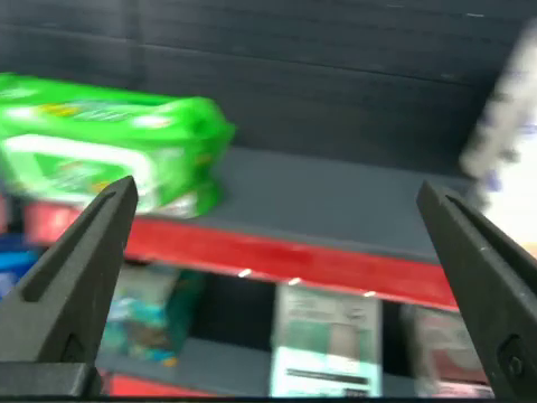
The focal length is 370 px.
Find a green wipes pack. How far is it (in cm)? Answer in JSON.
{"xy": [91, 146], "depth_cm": 28.9}
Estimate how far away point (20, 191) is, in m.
0.355
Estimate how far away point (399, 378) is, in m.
0.649
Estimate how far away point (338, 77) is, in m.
0.534
